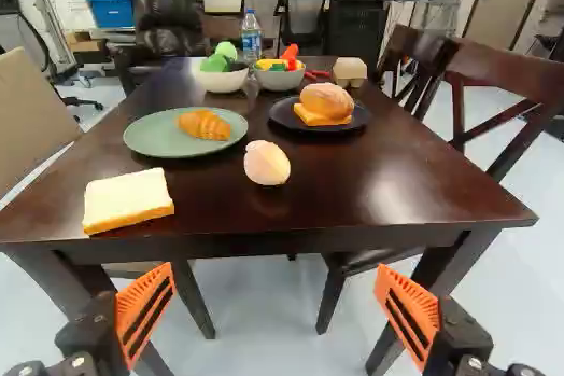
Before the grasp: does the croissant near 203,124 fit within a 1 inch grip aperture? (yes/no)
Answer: No
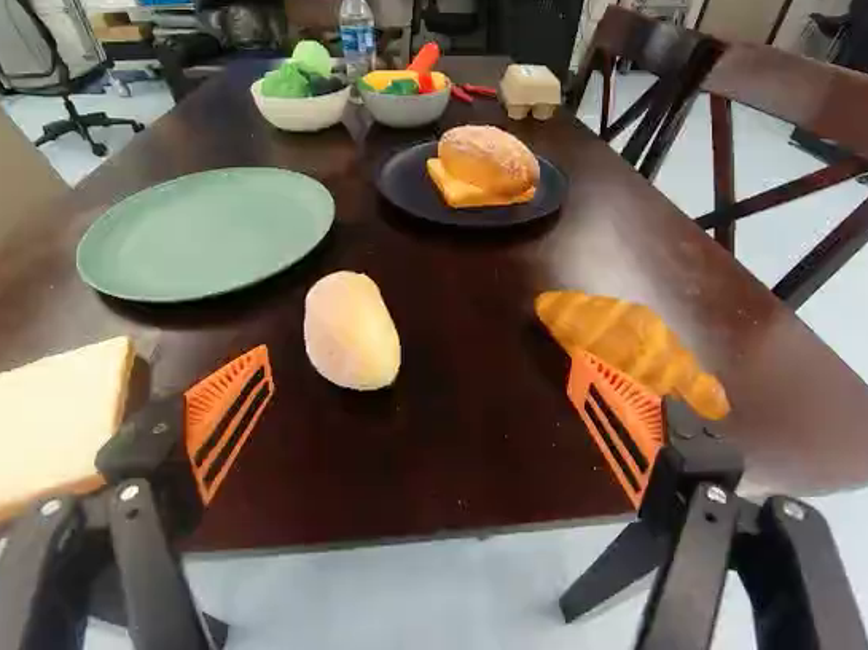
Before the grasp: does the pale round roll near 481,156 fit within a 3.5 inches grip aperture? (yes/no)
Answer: Yes
